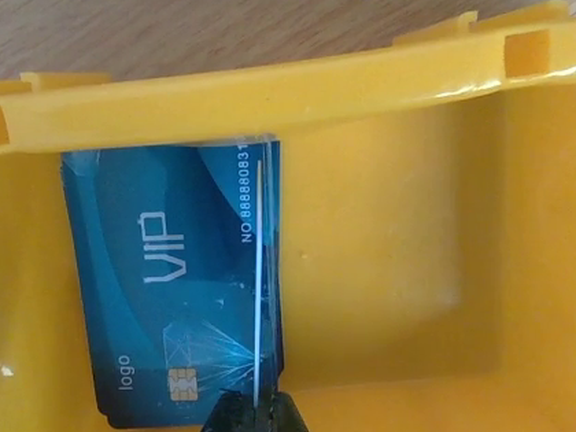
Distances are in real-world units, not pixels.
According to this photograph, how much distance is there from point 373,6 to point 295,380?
122mm

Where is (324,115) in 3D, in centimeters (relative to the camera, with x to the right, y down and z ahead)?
(0.6, -1.6, 8.8)

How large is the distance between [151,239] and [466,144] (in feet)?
0.320

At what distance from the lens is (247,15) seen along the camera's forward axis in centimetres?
15.6

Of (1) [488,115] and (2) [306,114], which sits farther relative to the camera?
(1) [488,115]

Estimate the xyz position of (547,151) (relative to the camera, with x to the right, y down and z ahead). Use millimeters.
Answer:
(68, -17, 146)

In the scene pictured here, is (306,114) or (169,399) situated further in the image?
(169,399)

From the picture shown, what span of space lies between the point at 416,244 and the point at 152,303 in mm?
84

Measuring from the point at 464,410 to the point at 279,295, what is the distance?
6.8 centimetres

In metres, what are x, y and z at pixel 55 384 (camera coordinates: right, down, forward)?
(-0.063, 0.046, 0.141)

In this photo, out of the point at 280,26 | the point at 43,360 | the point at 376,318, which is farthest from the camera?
the point at 376,318

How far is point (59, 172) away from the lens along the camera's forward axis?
0.143 m

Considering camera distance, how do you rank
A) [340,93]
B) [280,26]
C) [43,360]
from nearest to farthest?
[340,93] < [43,360] < [280,26]

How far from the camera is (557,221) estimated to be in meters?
0.146

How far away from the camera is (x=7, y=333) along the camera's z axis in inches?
4.81

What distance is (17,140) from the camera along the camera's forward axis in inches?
3.38

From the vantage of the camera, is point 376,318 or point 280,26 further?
point 376,318

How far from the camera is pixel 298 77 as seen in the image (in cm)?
8.6

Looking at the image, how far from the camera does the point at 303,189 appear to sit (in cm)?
16.6

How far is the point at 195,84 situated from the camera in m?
0.086

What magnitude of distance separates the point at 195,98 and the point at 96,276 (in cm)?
7.8

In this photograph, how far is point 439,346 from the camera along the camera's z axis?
0.183 meters

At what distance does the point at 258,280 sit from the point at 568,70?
0.090m
